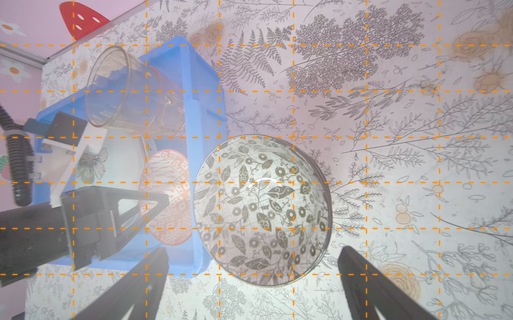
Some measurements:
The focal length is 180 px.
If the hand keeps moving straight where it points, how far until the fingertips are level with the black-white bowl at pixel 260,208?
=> 8.8 cm
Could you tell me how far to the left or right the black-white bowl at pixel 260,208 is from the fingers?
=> right 1.0 cm
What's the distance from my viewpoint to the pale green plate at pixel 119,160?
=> 33.2 cm
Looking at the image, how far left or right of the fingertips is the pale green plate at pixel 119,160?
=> left 24.4 cm
